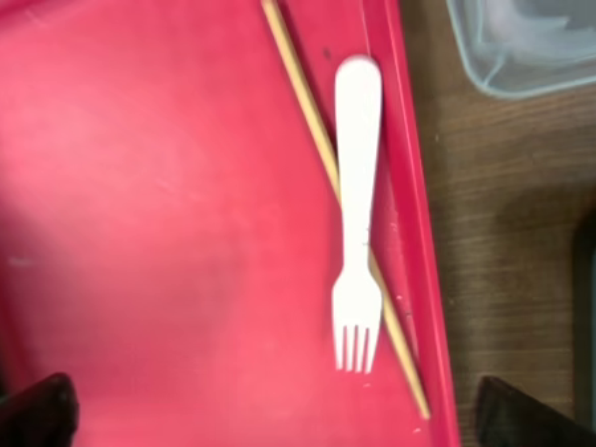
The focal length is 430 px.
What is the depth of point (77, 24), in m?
0.243
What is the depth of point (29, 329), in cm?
31.1
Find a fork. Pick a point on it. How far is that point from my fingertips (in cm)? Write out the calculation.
Where the fingertips would meet: pixel (273, 395), depth ≈ 9.5 cm
Fork: pixel (355, 211), depth ≈ 21.8 cm
Forward = object depth − fingertip depth = 21.8 − 9.5 = 12.3 cm
Right of the fingertips ≈ 4.1 cm
Down from the fingertips ≈ -4.8 cm
Distance = √(forward² + right² + down²) = √(12.3² + 4.1² + (-4.8)²) = 13.8 cm
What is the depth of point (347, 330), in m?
0.239
